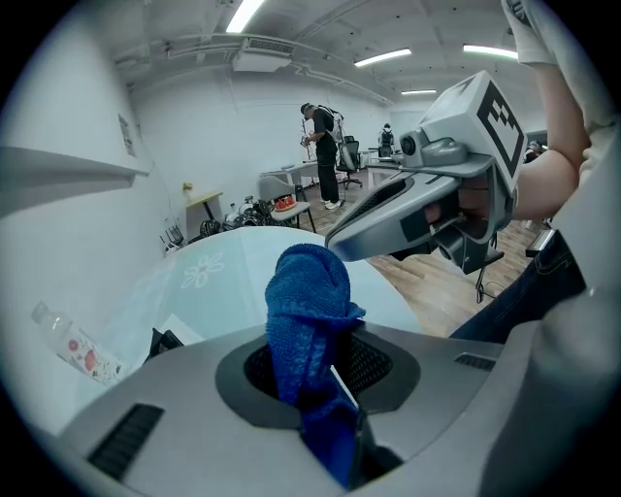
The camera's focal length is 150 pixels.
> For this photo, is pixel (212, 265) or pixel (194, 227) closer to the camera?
pixel (212, 265)
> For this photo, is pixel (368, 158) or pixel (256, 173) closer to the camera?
pixel (256, 173)
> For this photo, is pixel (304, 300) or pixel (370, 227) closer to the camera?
pixel (304, 300)
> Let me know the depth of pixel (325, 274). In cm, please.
9.5
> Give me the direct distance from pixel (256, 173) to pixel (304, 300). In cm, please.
311.8
